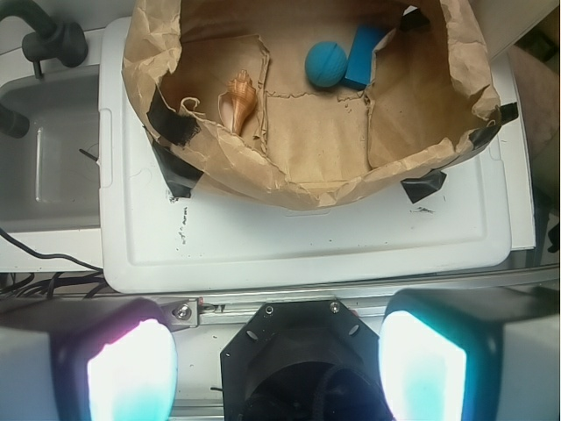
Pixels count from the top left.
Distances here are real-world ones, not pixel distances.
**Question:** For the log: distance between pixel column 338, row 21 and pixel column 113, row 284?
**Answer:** 34.5 centimetres

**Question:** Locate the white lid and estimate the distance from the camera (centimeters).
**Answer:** column 306, row 246, 27.4 centimetres

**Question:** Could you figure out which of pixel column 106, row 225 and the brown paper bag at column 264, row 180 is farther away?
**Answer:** Pixel column 106, row 225

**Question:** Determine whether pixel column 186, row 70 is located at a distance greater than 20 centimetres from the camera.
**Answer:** Yes

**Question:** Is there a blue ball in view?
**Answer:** Yes

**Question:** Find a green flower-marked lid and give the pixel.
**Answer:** No green flower-marked lid in this image

